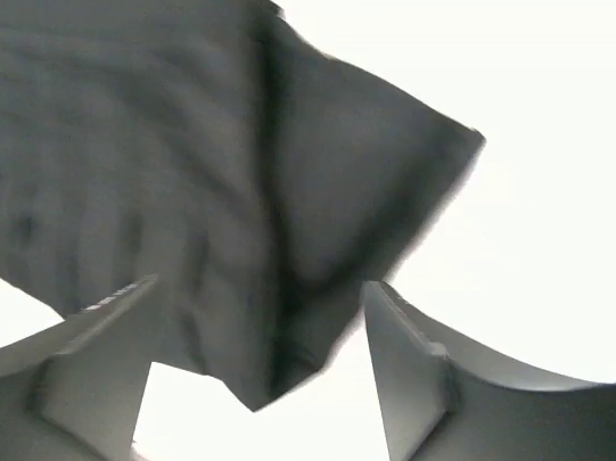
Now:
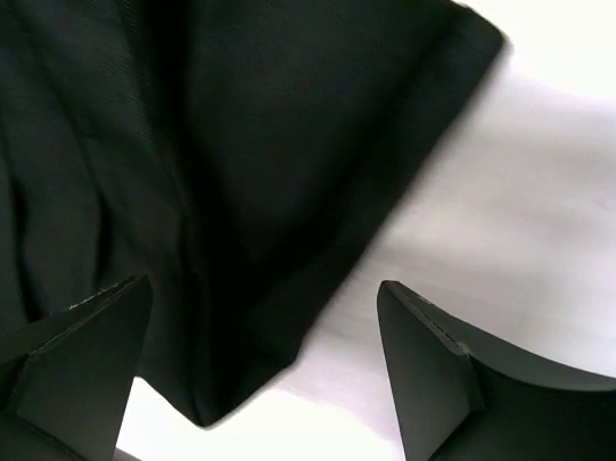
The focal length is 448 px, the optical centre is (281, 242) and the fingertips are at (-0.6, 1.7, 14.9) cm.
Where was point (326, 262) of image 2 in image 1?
[351, 285]
